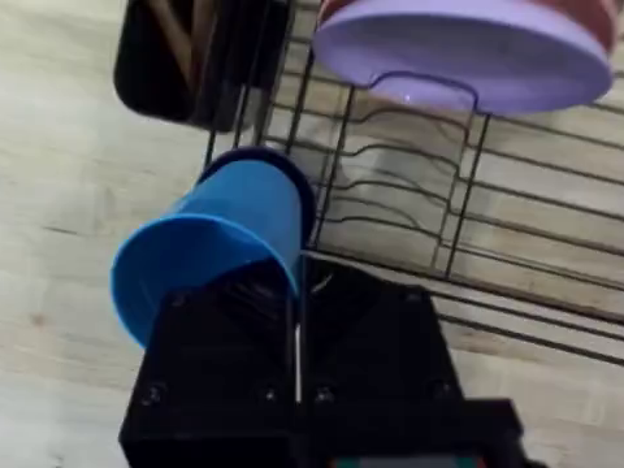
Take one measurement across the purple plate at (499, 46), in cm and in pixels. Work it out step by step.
Real size ~ 17.2 cm
Edge pixels: (316, 56), (606, 56)
Apparent size = 606 - 316 = 290 px
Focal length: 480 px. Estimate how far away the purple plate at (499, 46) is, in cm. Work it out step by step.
Distance = focal length * real size / apparent size = 480 * 17.2 / 290 = 28.5 cm
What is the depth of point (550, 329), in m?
0.406
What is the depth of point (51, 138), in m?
0.413
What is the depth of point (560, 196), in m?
0.395
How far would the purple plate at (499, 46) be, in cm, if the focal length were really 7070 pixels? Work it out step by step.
Distance = focal length * real size / apparent size = 7070 * 17.2 / 290 = 419.3 cm
